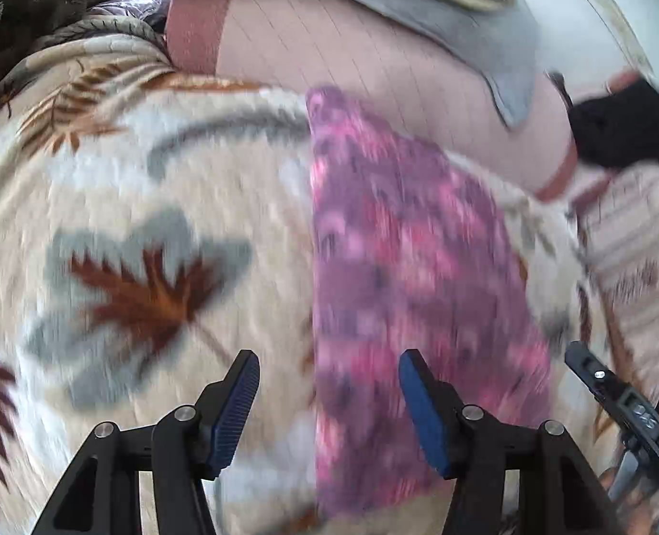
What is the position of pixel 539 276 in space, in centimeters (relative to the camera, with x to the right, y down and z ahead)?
(27.1, 0.9, 30.8)

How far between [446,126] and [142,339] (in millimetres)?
425

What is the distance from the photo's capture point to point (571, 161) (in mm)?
415

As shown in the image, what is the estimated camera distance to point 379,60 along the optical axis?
289 millimetres

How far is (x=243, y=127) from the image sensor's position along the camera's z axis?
229 millimetres

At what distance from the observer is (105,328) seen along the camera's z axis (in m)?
0.123

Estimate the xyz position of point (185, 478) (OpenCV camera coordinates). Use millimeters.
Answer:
(-32, 46, 47)

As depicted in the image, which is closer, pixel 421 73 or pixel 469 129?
pixel 421 73

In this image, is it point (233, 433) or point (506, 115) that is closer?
point (233, 433)

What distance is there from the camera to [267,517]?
4.31 inches

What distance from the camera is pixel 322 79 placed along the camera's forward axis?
0.311 m

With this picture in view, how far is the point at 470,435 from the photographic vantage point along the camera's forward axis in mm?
64

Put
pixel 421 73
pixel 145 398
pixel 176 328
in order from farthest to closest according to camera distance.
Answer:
1. pixel 421 73
2. pixel 176 328
3. pixel 145 398

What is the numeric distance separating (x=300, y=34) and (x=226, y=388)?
356mm

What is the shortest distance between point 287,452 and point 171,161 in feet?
0.677

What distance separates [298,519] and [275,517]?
1.4cm

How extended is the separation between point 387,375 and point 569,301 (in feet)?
1.202

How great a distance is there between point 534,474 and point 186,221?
0.675 ft

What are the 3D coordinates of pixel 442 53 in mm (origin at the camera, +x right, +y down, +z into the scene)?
(139, -268, 274)

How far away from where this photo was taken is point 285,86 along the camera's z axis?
0.312 m

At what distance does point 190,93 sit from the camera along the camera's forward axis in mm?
238

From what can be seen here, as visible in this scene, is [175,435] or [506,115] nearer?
[175,435]

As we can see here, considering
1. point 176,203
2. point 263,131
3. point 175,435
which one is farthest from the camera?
point 263,131
